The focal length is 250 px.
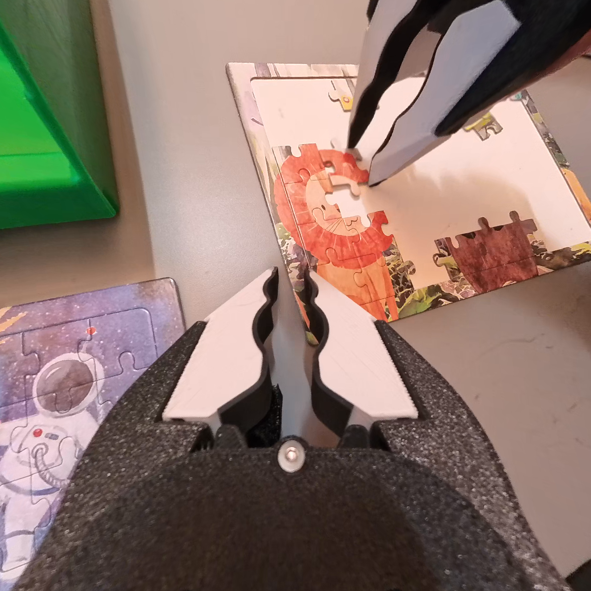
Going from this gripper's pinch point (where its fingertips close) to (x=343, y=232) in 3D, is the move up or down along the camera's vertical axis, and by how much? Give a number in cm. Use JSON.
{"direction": "up", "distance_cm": 2.9}

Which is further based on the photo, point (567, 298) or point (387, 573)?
point (567, 298)

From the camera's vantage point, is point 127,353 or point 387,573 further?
point 127,353

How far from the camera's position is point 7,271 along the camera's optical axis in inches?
4.96

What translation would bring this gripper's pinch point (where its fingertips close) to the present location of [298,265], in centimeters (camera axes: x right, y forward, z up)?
(0.2, 0.7, 0.5)

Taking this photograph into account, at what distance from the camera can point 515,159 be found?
0.747 ft

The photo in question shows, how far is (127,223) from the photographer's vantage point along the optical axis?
144 mm

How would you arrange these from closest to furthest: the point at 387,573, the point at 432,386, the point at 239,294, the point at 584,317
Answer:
the point at 387,573 < the point at 432,386 < the point at 239,294 < the point at 584,317

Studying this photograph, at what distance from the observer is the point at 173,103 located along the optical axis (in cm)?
16.9

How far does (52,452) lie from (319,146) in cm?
23.2

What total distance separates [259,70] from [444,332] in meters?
0.238

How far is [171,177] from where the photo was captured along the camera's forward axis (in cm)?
15.6

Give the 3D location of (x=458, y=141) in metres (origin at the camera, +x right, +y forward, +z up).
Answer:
(0.143, 0.218, 0.136)

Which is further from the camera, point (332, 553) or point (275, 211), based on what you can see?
point (275, 211)

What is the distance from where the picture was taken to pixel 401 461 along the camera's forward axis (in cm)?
5.1

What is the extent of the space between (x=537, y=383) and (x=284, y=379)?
181 mm

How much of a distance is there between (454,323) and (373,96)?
6.15 inches

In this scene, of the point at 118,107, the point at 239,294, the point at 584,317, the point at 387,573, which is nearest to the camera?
the point at 387,573

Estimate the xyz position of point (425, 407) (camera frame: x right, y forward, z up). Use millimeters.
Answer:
(34, 65, -29)

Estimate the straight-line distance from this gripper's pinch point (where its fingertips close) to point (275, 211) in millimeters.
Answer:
45

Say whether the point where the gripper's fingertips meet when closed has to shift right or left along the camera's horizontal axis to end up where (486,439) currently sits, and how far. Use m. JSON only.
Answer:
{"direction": "right", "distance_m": 0.045}

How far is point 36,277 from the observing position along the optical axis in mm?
128

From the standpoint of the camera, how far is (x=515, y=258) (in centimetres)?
19.9

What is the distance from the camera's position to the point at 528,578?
38mm

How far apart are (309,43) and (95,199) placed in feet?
0.736

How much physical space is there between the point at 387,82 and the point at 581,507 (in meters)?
0.291

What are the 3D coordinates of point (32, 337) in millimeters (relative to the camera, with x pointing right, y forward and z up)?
(-125, 118, -20)
